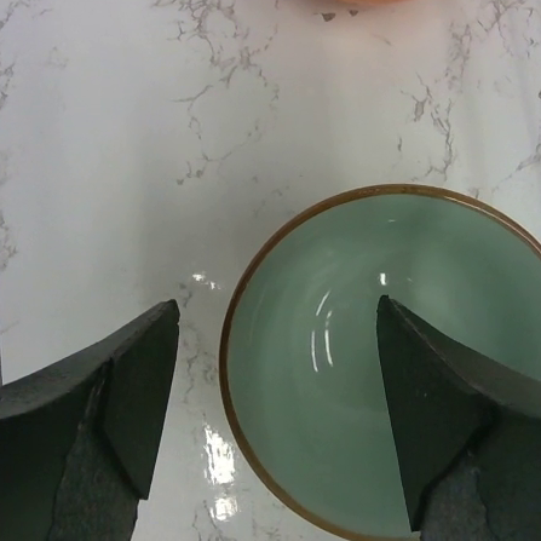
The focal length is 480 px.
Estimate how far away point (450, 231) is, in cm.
16.1
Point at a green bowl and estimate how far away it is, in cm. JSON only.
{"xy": [303, 392], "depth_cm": 17.4}
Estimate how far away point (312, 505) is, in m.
0.16
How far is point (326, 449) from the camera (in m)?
0.17
